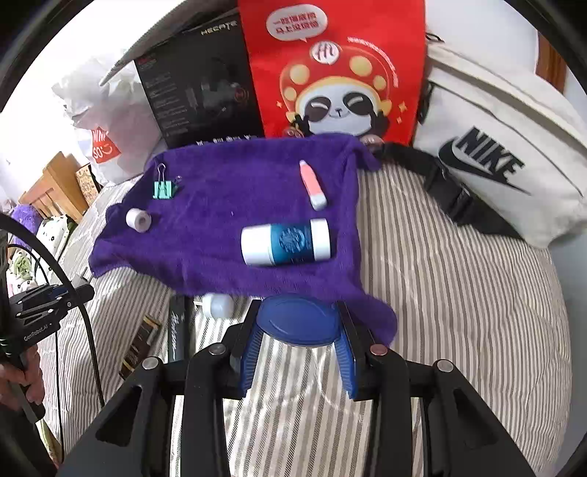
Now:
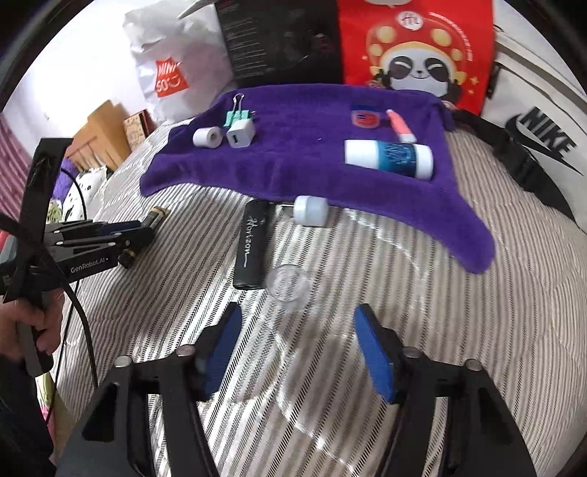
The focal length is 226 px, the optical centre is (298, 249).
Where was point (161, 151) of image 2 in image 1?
[102, 234]
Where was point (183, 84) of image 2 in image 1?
[115, 151]
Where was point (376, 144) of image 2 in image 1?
[271, 232]
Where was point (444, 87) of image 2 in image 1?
[367, 122]
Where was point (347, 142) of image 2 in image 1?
[243, 232]
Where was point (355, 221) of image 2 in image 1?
hidden
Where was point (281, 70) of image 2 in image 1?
[203, 126]
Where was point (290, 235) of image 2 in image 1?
[206, 328]
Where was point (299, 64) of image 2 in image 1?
[219, 118]
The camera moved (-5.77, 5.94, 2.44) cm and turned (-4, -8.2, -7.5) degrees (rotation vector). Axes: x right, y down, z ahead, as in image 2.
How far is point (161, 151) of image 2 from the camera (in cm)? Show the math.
In image 1: (102, 234)
Lens distortion: too large to triangulate
Depth by eye ≈ 24.0 cm
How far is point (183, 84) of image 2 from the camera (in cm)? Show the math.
In image 1: (115, 151)
Lens distortion: too large to triangulate
Depth by eye ≈ 29.3 cm
